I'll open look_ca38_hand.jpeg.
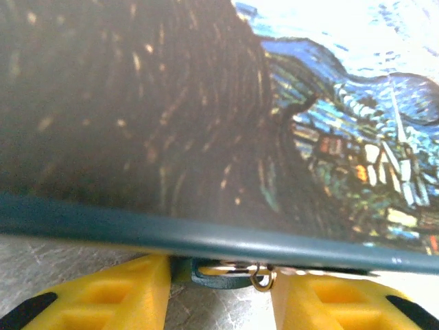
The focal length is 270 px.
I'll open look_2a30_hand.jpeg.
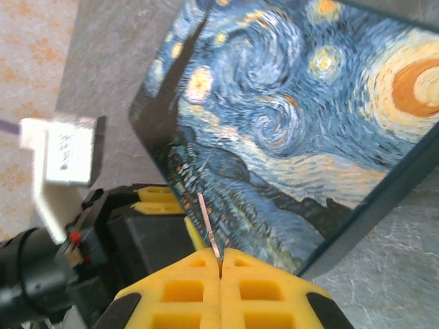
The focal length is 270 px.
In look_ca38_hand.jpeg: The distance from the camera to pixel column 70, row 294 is 6 cm.
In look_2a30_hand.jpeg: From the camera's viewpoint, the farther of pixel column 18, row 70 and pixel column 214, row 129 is pixel column 18, row 70.
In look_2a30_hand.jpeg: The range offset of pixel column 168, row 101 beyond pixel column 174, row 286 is 11 cm.
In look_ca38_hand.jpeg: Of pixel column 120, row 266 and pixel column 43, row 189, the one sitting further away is pixel column 120, row 266.
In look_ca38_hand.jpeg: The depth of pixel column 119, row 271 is 8 cm.
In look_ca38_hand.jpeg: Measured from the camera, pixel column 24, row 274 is 8 cm away.
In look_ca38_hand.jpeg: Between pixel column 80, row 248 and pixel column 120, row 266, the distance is 2 cm.
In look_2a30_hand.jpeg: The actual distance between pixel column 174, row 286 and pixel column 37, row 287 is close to 14 cm.
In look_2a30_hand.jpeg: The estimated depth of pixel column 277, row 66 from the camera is 13 cm.
